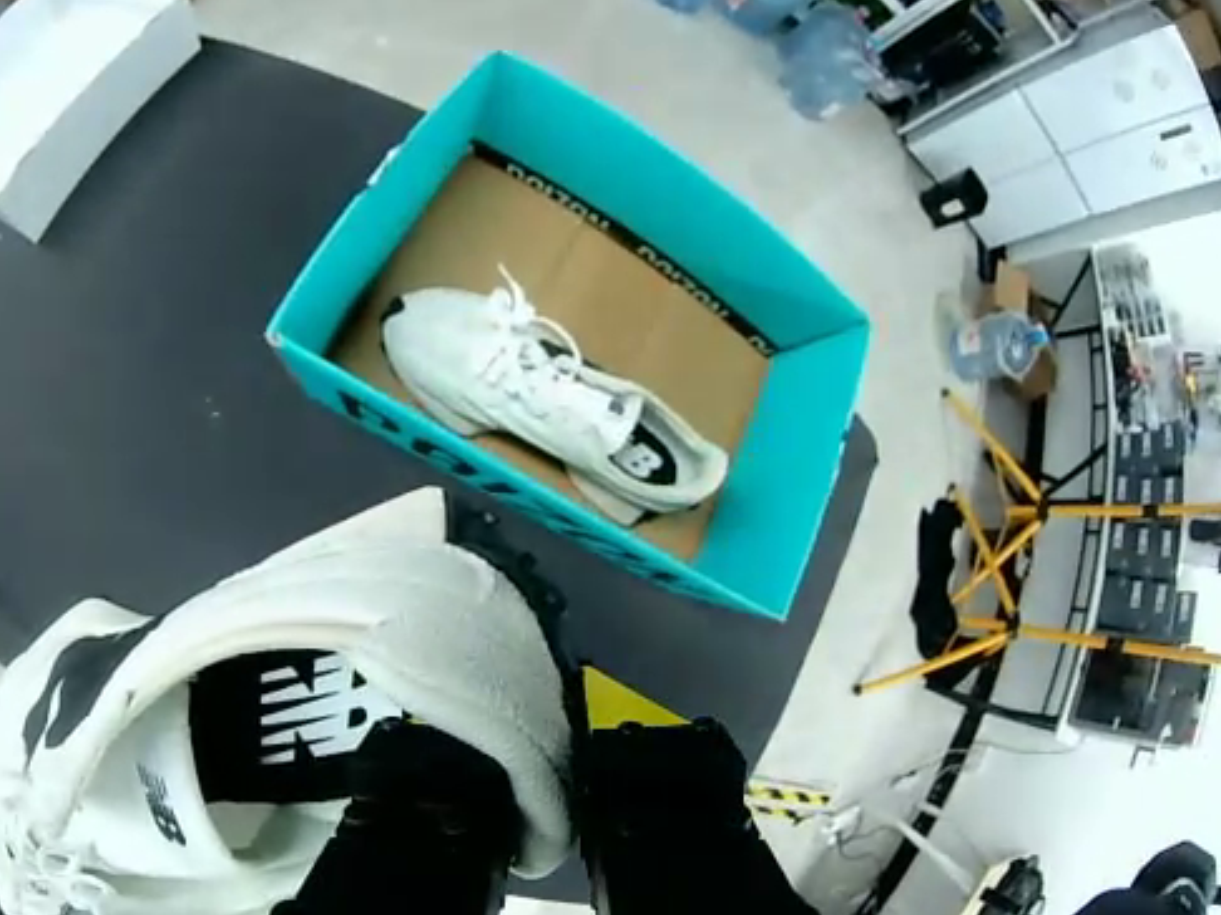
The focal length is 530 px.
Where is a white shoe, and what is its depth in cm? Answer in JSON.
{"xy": [488, 365], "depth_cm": 37.7}
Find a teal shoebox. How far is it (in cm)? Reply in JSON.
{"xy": [574, 147], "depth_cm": 39.3}
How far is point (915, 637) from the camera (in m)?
1.768
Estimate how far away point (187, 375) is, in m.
0.379
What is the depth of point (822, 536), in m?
0.584
